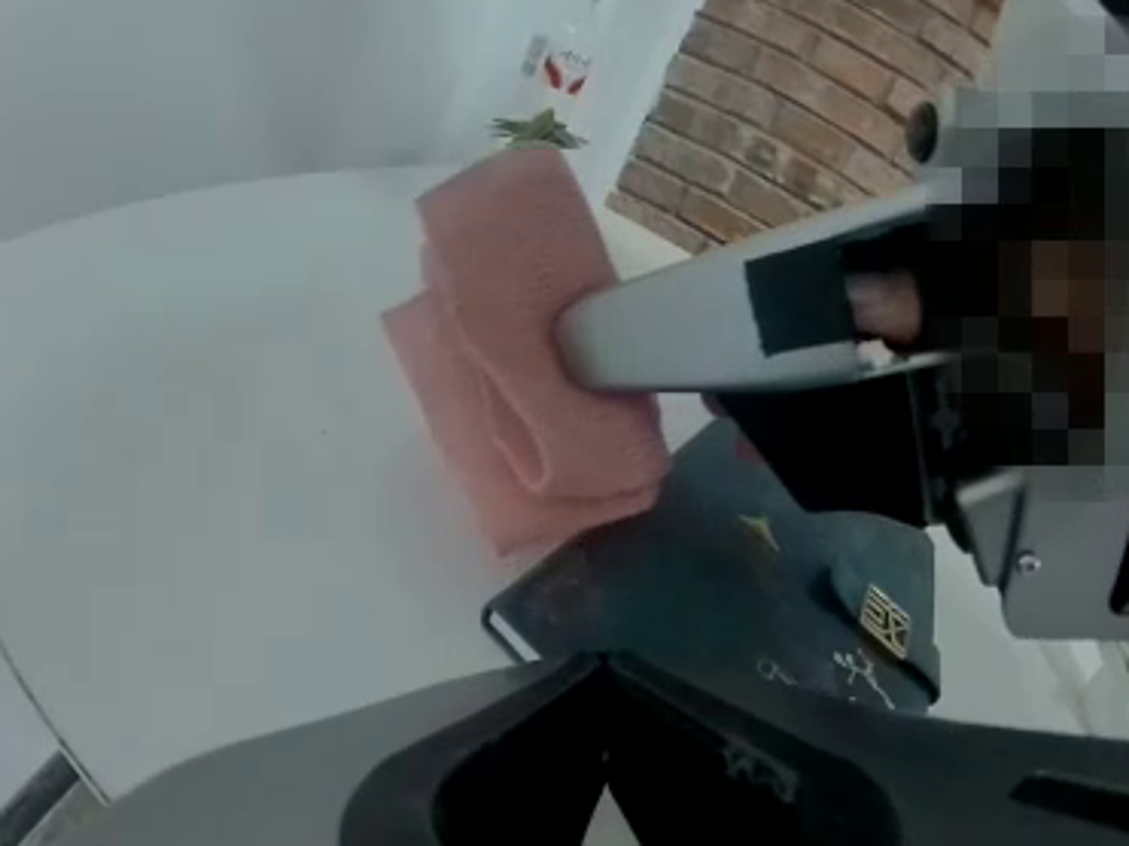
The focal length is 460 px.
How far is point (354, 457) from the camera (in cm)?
13.7
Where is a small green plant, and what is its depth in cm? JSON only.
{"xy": [537, 129], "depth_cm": 37.6}
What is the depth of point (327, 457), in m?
0.132
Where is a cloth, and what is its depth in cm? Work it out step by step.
Location: (546, 454)
Opposite edges: (452, 178), (587, 527)
Apparent size = √((587 − 452)² + (527 − 178)²) = 374 px
True size ≈ 10.8 cm
Depth = focal length × true size ÷ apparent size = 460 × 10.8 ÷ 374 = 13.3 cm
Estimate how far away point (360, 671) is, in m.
0.095
